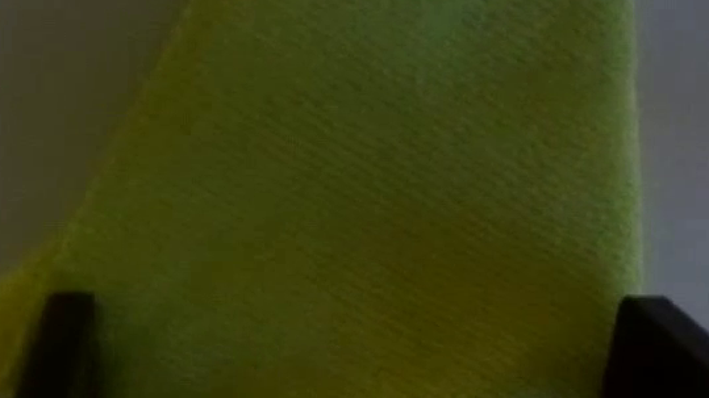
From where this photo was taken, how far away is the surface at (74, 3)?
145 mm.
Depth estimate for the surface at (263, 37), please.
151 mm.
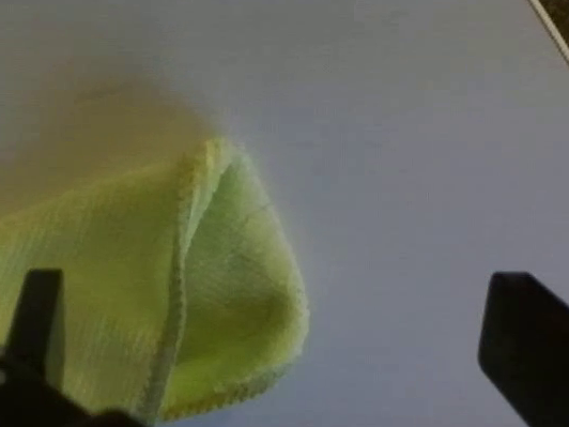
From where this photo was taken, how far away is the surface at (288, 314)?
221 mm.
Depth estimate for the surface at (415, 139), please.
233 mm.
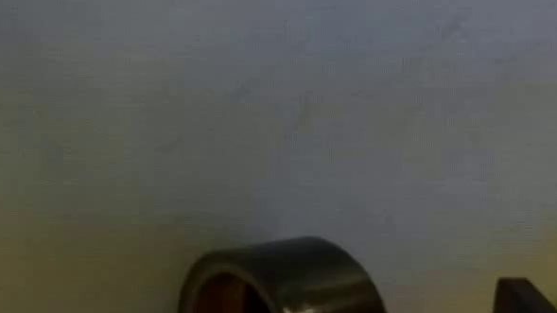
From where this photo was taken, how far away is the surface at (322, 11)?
164 mm.
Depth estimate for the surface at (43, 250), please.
157 mm.
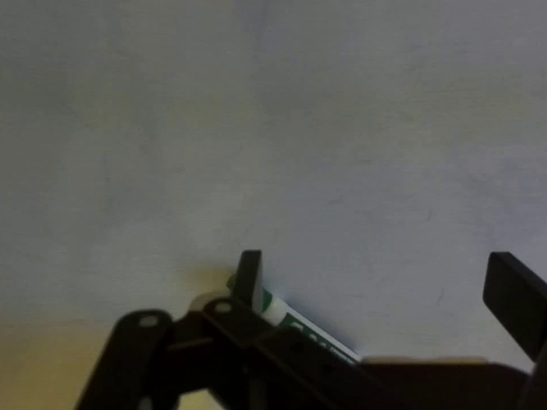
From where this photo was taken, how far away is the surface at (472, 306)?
285 mm.
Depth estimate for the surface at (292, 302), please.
280 mm.
